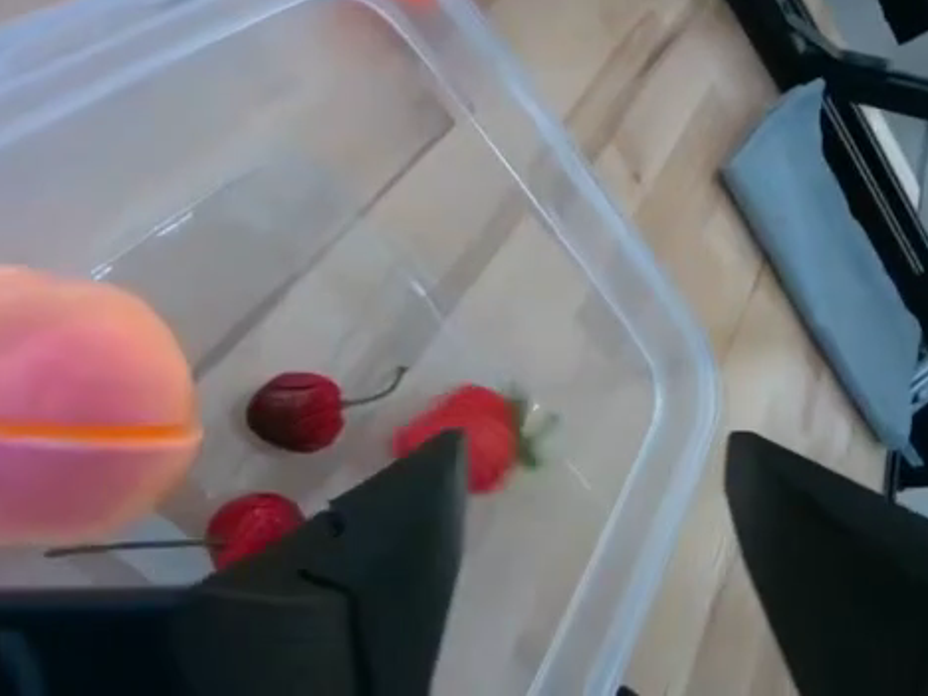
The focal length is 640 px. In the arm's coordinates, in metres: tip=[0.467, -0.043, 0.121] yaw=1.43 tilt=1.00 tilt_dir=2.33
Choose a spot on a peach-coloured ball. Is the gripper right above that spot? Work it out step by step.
Peach-coloured ball: pixel (40, 403)
Spot straight below the gripper: (317, 511)
Gap right in the picture ≈ -0.073 m
Gap up in the picture ≈ 0.007 m
Picture right, in the arm's axes = (cos(yaw), sin(yaw)) = (cos(1.43), sin(1.43)) = (0.140, 0.990)
Picture up, in the arm's axes = (-sin(yaw), cos(yaw)) = (-0.990, 0.140)
Move = gap right × picture right + gap up × picture up = -0.073 × (0.140, 0.990) + 0.007 × (-0.990, 0.140) = (-0.017, -0.071) m
Goal = tip + move = (0.467, -0.043) + (-0.017, -0.071) = (0.450, -0.114) m
Distance to move = √((-0.017)² + (-0.071)²) = 0.073 m
Lined up (within 0.02 m)? 0.073 ≥ 0.02, so no
